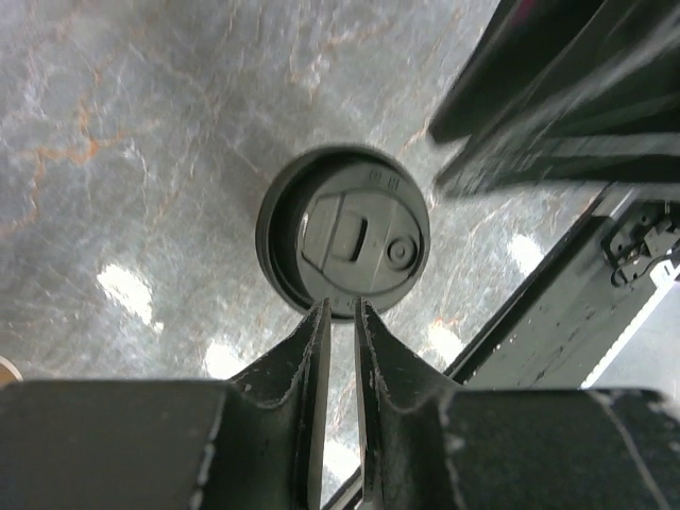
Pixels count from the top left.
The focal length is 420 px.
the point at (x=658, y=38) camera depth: 7.6 cm
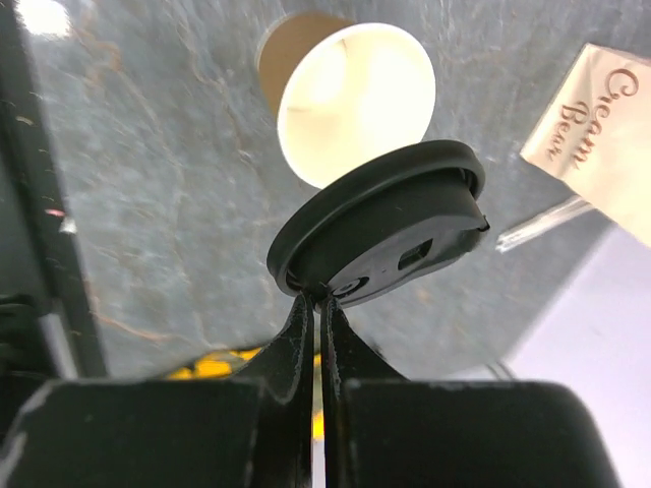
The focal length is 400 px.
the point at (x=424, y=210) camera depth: 12.3 cm
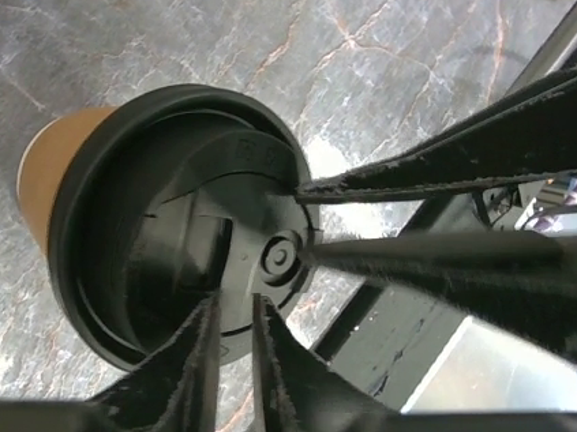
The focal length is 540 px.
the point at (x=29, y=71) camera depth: 19.7 cm
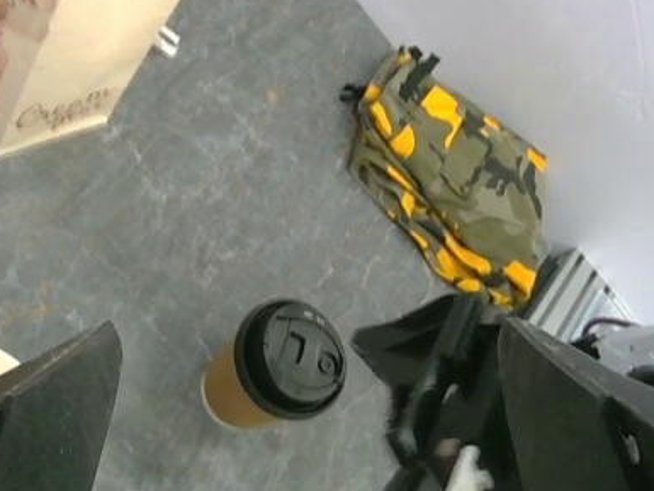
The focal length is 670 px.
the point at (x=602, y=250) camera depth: 95.3 cm
